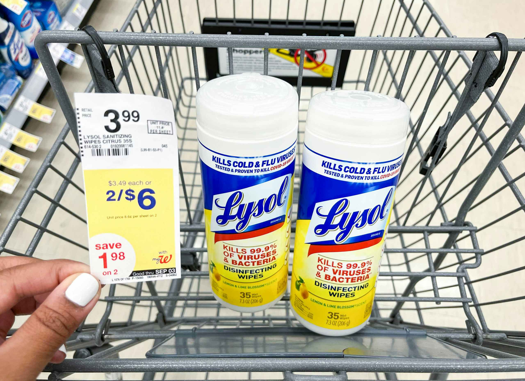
* **dist the spot at pixel column 268, row 280 to the white plastic lid at column 357, row 116:** 18.8 cm
* **the white plastic lid at column 357, row 116 camera depth:** 37.4 cm
* **viewer distance to the spot at pixel column 247, row 129:** 37.8 cm
* **point-to-point distance the spot at pixel column 243, row 228–the spot at pixel column 247, row 129:** 10.0 cm
